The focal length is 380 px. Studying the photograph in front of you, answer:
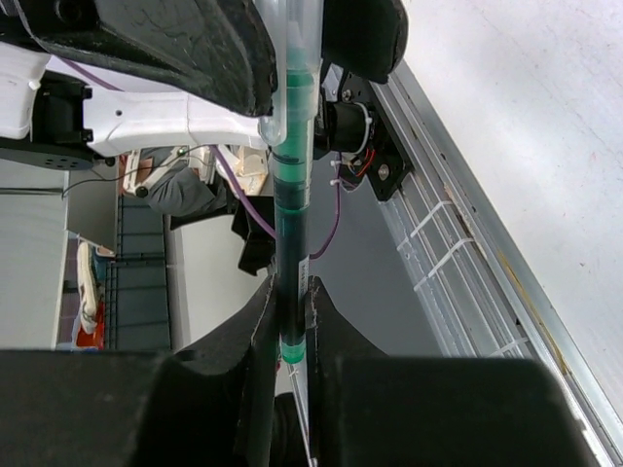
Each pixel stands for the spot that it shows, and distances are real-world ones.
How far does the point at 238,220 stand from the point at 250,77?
0.836 metres

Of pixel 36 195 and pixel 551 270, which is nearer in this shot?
pixel 551 270

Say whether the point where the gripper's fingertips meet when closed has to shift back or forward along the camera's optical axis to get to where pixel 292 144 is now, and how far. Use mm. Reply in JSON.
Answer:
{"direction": "back", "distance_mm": 58}

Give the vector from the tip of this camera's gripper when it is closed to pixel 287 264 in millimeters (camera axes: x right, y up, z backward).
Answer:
(-1, 9, 34)

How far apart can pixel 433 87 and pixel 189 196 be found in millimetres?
1330

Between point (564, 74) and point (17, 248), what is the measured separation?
3136 mm

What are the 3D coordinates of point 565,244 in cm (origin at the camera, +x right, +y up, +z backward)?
(18.2, -0.4, -27.2)

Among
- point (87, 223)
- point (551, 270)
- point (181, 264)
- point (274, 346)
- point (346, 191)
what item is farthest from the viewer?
point (181, 264)

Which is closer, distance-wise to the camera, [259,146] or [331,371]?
[331,371]

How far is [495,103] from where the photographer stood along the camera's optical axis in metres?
0.322

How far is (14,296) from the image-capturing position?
7.840 feet

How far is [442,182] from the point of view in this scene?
1.299 feet

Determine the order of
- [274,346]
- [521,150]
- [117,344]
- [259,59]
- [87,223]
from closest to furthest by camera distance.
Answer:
[259,59]
[274,346]
[521,150]
[87,223]
[117,344]

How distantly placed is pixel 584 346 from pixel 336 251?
15.23 inches

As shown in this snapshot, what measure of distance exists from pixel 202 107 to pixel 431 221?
0.276 metres

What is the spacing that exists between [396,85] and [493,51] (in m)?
0.143

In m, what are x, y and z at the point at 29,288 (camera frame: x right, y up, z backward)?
(-1.823, -0.318, -2.436)

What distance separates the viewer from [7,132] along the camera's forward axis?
35.3 cm

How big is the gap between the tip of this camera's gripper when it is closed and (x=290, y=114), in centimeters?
7.8

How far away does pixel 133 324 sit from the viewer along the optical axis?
2.182 m

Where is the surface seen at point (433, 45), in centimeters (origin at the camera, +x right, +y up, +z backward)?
(12.6, 20.0, -39.0)

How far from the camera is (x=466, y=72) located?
352 millimetres

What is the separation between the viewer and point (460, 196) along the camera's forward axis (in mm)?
374

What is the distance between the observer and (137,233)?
2.489 m

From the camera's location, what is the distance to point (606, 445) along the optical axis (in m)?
0.255

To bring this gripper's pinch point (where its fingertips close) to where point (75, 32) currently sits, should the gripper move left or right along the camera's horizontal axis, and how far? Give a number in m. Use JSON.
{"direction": "left", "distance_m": 0.057}

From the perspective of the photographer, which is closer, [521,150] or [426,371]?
[426,371]
